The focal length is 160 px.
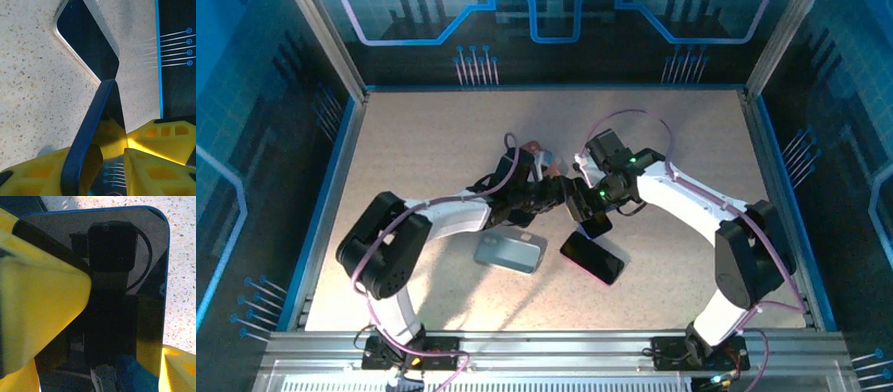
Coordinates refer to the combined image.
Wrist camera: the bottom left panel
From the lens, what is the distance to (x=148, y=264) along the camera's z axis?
0.07 meters

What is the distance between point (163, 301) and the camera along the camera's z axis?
0.08 metres

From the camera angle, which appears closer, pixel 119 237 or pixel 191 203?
pixel 119 237

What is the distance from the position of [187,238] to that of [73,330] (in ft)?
0.48

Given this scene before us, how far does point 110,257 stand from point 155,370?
65 mm

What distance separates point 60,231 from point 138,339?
0.209 feet

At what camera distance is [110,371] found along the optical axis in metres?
0.09

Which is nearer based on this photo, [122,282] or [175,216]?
[122,282]

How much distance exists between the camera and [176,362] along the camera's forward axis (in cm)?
7.0

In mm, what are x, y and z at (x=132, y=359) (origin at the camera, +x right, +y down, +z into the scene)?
(18, 35, 85)

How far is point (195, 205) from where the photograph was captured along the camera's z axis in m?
0.15

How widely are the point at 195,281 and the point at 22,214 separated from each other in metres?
0.20

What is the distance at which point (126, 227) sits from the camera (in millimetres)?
68

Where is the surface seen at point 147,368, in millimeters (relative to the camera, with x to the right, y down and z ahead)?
(27, 40, 86)

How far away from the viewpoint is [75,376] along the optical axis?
0.287 feet

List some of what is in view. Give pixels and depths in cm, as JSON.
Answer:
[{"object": "phone", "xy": [145, 245], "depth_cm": 7.0}]

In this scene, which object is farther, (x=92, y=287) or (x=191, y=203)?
(x=191, y=203)

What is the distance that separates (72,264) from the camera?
0.07 metres
